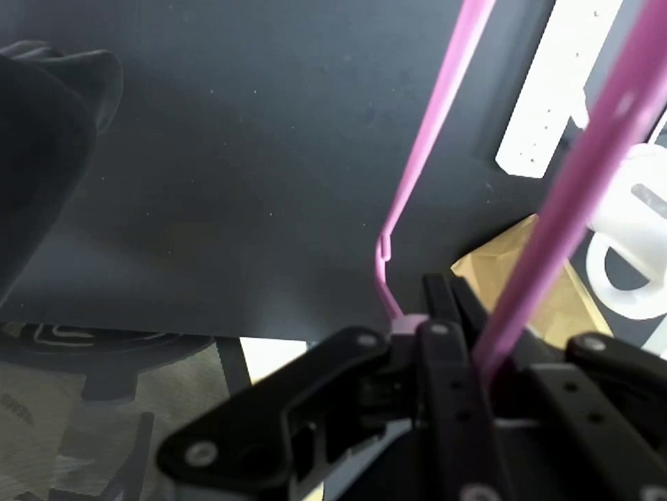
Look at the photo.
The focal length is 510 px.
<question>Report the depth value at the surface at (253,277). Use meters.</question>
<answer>Approx. 0.697 m</answer>
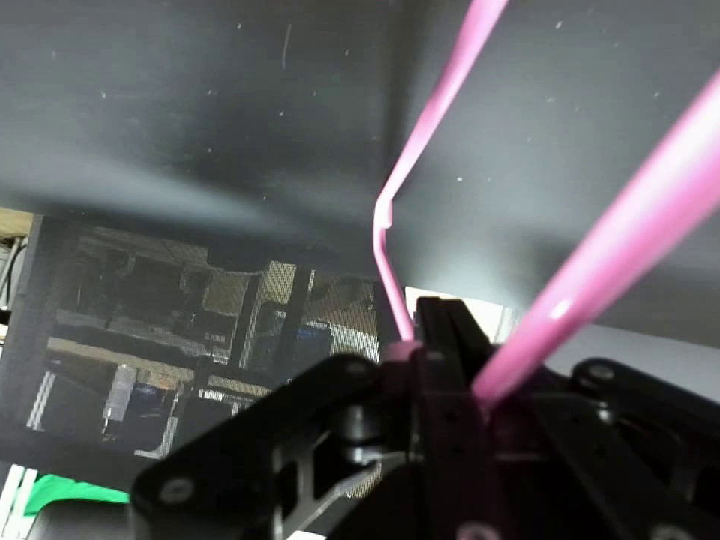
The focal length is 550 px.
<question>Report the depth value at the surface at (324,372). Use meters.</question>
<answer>Approx. 0.119 m</answer>
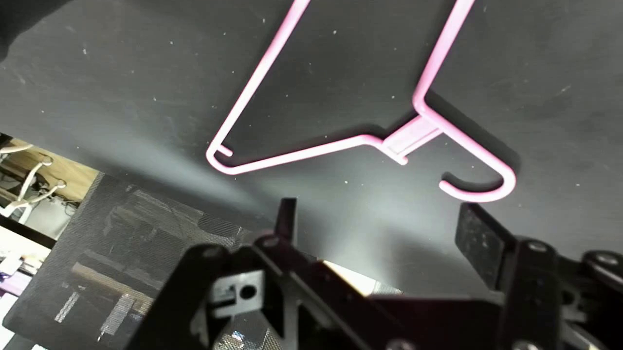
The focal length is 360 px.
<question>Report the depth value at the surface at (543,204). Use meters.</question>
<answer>Approx. 0.268 m</answer>
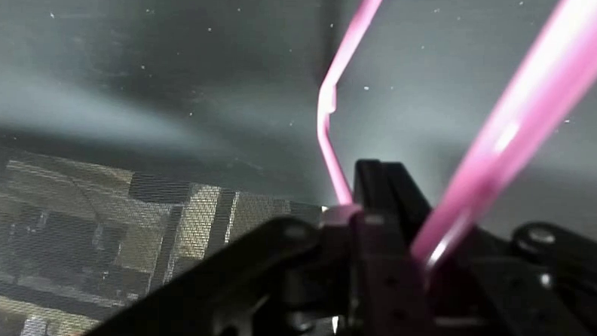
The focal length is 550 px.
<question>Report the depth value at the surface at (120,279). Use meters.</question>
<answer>Approx. 0.676 m</answer>
